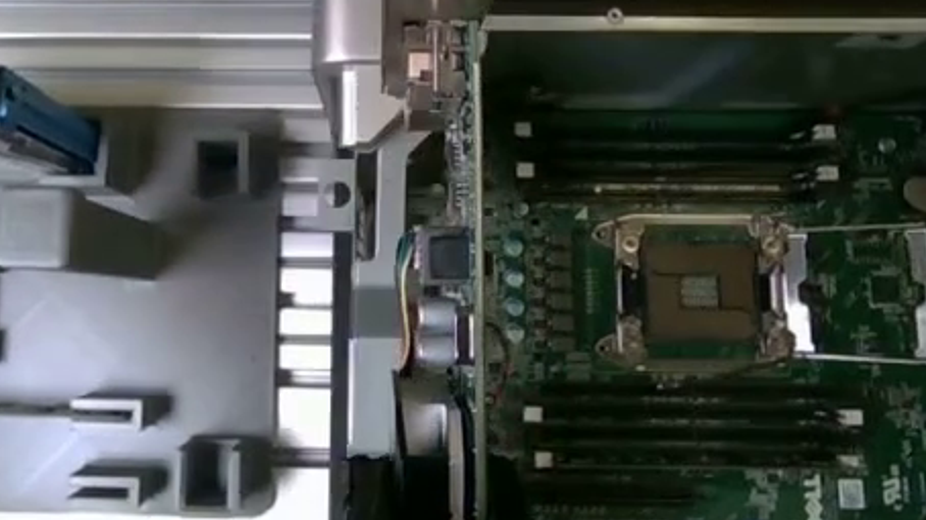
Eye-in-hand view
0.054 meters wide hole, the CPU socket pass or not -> Nope.
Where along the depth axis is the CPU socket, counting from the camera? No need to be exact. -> Around 0.40 meters.
